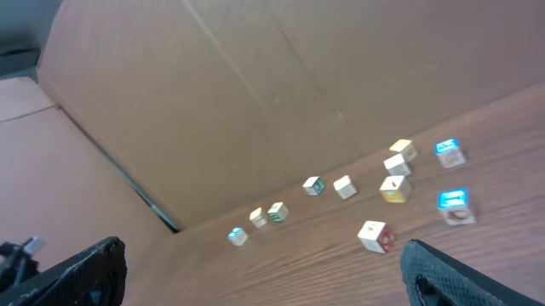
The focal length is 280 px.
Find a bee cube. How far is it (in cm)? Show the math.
Pixel: (396, 187)
Endpoints: (380, 189), (410, 189)
Size in pixels = 410 - 380 = 30 px
Real size: about 4.6 cm
Depth = focal length * real size / size in pixels = 280 * 4.6 / 30 = 42.9 cm
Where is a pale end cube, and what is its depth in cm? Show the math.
Pixel: (375, 235)
Endpoints: (370, 250), (384, 223)
Size in pixels = sqrt((384 - 370)^2 + (250 - 223)^2) = 30 px
Real size: about 4.3 cm
Depth = focal length * real size / size in pixels = 280 * 4.3 / 30 = 40.1 cm
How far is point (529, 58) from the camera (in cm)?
43.9
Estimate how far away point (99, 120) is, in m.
0.933
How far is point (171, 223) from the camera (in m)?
1.123
